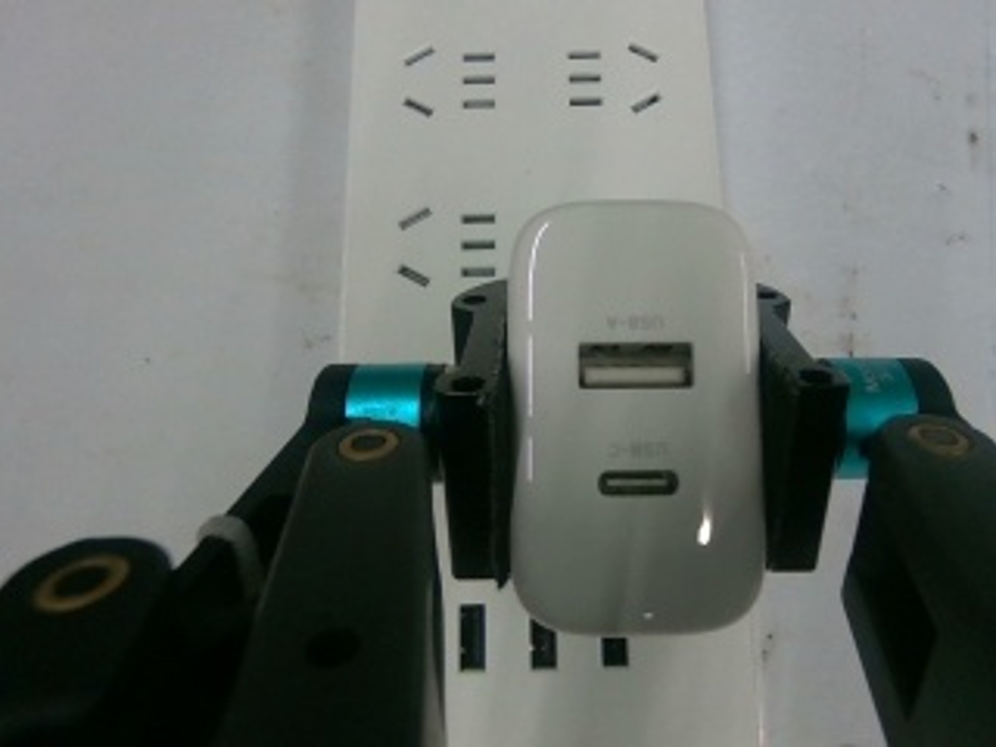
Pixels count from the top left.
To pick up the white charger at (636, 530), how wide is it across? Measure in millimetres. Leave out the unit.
34

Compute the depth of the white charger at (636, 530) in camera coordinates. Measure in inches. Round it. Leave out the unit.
4

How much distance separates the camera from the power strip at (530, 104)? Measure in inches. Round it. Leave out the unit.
6

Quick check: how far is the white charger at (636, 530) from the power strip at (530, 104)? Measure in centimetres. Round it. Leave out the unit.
11

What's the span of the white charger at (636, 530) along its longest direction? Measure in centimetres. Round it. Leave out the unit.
6

